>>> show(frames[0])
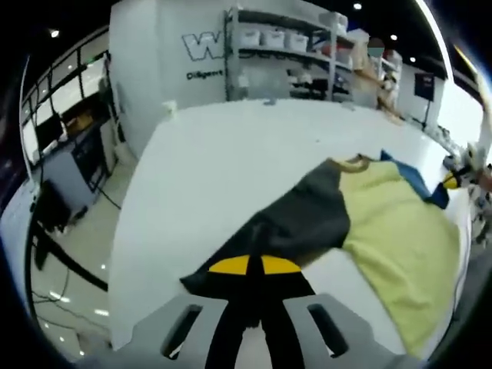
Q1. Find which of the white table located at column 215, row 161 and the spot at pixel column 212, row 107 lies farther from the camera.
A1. The spot at pixel column 212, row 107

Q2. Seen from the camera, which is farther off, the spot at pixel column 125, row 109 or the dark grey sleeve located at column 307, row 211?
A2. The spot at pixel column 125, row 109

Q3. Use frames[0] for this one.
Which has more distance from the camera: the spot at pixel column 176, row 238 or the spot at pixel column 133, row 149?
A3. The spot at pixel column 133, row 149

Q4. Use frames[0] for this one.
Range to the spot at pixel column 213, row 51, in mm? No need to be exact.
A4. 1780mm

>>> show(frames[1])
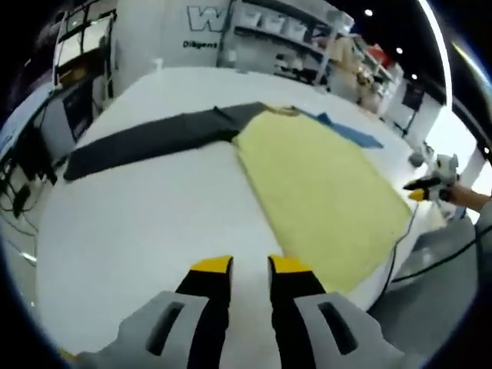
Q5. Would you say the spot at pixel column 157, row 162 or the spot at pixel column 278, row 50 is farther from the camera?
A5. The spot at pixel column 278, row 50

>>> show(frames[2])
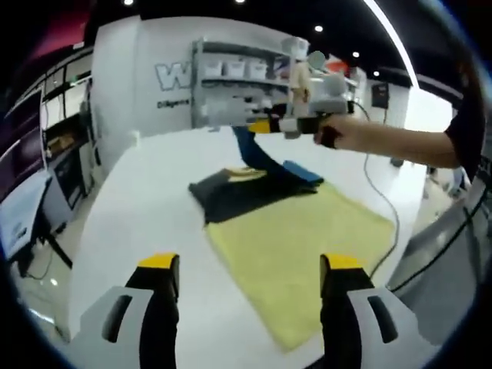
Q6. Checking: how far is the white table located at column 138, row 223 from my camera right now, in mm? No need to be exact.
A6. 275mm

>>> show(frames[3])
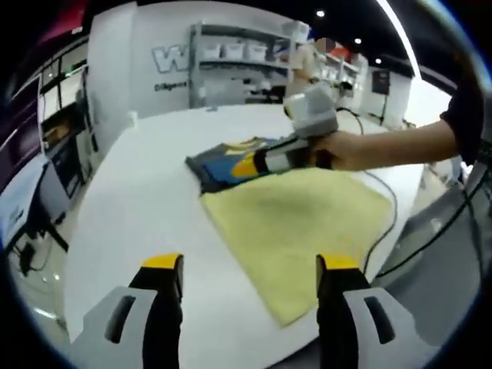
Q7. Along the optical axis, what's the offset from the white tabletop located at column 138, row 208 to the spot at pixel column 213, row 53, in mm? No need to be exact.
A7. 1376mm

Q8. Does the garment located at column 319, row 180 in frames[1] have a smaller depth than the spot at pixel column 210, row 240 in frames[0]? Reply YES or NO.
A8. NO

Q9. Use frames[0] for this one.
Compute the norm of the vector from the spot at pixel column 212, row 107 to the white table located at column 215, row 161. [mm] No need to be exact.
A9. 517mm

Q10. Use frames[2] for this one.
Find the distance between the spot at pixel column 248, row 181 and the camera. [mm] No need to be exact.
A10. 433mm

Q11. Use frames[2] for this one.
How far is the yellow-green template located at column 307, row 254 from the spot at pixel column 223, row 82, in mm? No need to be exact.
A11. 2735mm

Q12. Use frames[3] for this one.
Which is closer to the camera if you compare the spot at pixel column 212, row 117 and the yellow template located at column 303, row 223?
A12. The yellow template located at column 303, row 223

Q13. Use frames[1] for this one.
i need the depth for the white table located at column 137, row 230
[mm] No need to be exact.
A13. 132mm

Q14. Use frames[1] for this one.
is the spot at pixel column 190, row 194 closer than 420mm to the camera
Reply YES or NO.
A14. YES

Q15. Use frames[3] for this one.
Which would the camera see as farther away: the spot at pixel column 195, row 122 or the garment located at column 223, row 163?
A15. The spot at pixel column 195, row 122

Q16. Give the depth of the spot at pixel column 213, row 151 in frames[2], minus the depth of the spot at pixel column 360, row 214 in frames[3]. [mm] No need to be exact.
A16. 371mm

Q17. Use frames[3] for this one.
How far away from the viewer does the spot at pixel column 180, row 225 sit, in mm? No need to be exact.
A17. 236mm

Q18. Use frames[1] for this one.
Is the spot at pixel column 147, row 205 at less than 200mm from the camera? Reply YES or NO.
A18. YES

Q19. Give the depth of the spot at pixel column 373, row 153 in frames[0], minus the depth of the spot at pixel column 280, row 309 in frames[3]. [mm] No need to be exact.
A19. 255mm

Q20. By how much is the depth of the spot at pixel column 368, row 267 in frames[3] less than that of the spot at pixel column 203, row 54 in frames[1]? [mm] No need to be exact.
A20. 1680mm

